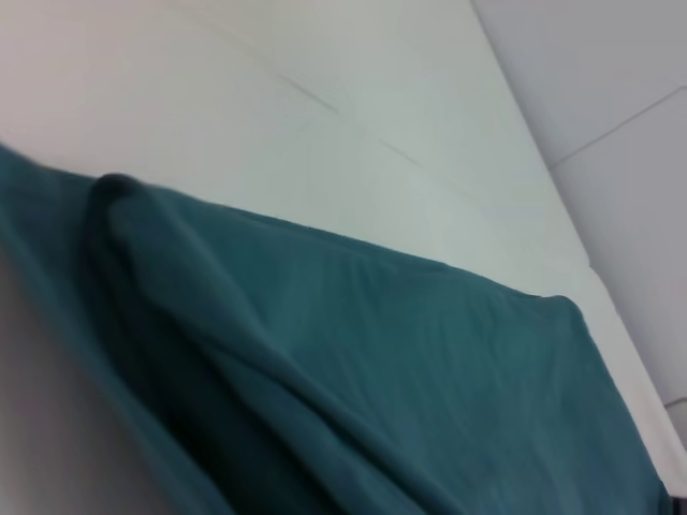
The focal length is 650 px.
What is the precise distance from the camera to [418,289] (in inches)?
16.32

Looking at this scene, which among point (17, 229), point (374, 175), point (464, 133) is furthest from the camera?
point (464, 133)

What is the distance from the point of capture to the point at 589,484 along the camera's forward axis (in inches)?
18.34

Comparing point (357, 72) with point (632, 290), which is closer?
point (357, 72)

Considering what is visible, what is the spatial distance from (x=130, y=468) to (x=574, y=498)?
33.2cm

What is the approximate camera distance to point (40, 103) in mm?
259

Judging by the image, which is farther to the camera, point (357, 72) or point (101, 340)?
point (357, 72)

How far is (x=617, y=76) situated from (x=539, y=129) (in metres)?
0.13

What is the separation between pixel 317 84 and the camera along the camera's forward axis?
1.557ft

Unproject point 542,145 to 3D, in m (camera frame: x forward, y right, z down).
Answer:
(1.012, 0.318, -0.179)

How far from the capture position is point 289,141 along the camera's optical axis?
0.40m

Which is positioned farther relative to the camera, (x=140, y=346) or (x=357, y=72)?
(x=357, y=72)

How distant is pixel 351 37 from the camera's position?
0.58m

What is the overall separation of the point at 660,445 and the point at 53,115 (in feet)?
2.27

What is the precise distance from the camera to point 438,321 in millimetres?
416

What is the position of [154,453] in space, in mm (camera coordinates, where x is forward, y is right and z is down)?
(212, -59, 62)

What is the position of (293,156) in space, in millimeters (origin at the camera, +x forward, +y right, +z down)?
(396, -26, -64)

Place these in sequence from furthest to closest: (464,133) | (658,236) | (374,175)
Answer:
1. (658,236)
2. (464,133)
3. (374,175)

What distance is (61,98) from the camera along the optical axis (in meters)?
0.27

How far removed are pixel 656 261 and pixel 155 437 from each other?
823 millimetres

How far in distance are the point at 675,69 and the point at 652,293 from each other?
12.32 inches

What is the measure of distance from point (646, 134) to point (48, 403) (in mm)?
908

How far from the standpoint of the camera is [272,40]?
0.45m
